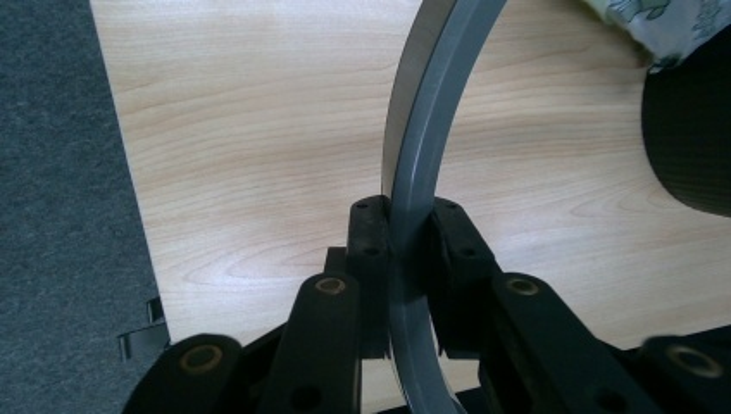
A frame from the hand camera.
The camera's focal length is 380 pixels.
Need the farther of the spot at pixel x=619, y=230 and the spot at pixel x=152, y=106 from the camera.
The spot at pixel x=619, y=230.
Where along the depth axis is the spot at pixel x=240, y=326, counting from the camera?
0.275 metres.
Along the viewing direction, how far away is the spot at pixel x=561, y=326?
0.061 metres.
Would the spot at pixel x=7, y=275 be farther from the viewpoint than the spot at pixel x=209, y=152? (Y/N)
Y.
